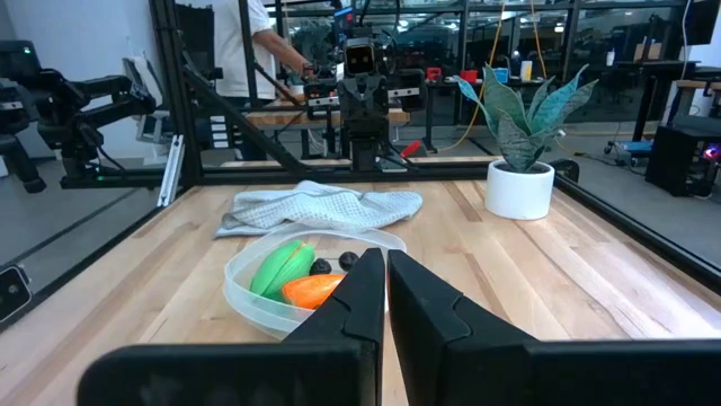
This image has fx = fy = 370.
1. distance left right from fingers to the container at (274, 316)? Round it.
8 centimeters to the left
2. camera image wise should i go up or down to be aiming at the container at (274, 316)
down
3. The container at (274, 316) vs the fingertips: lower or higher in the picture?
lower
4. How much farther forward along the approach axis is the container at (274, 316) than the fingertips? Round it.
16 centimeters
